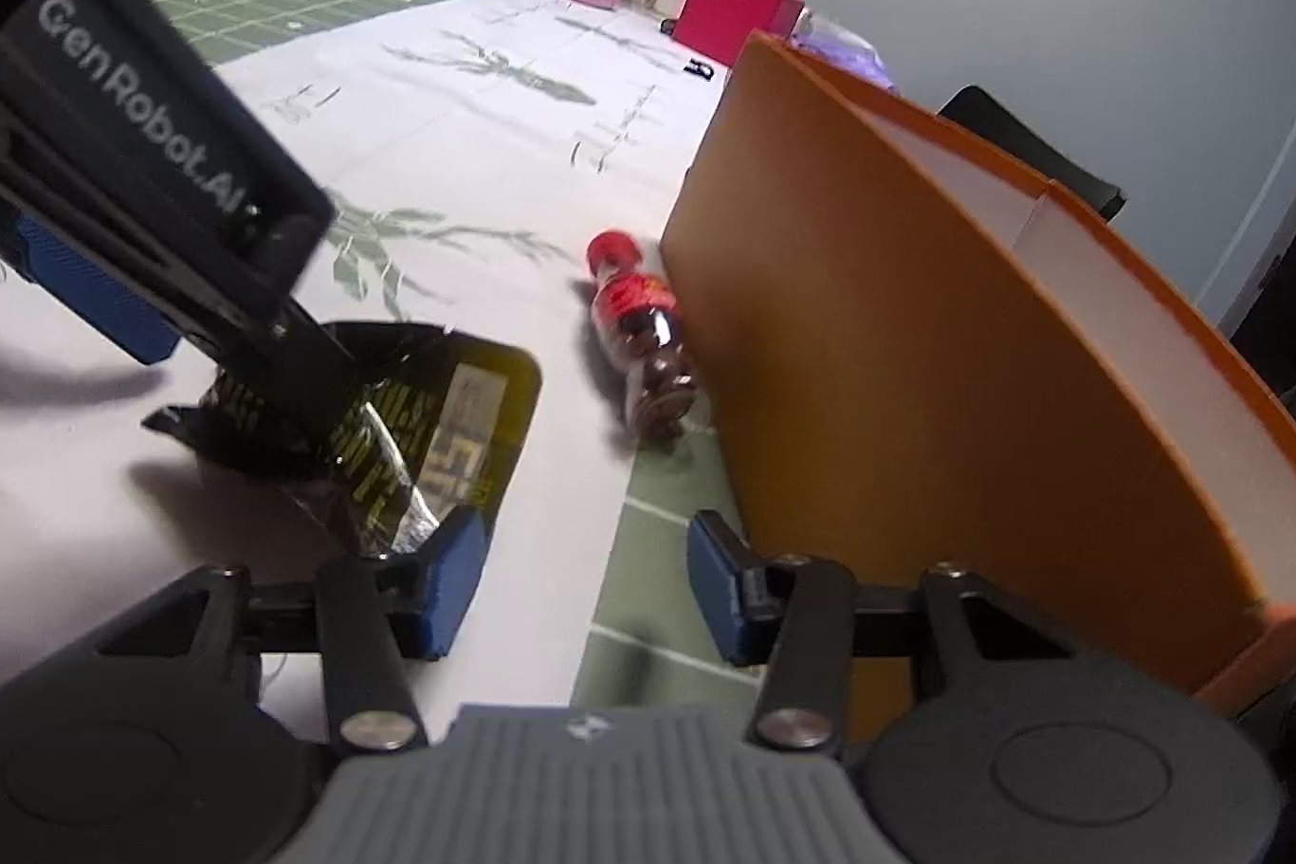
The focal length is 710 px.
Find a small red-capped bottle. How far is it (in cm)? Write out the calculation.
Position in the image: (634, 309)
Endpoints: (603, 346), (679, 320)
Span in the image = sqrt((679 - 603)^2 + (346 - 320)^2) = 80 px
Physical span: about 2.7 cm
Depth = focal length * physical span / span in the image = 710 * 2.7 / 80 = 24.0 cm
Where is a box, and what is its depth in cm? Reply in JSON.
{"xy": [734, 1], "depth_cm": 78.6}
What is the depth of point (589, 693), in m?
0.15
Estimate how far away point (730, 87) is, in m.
0.30
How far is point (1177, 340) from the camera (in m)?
0.25
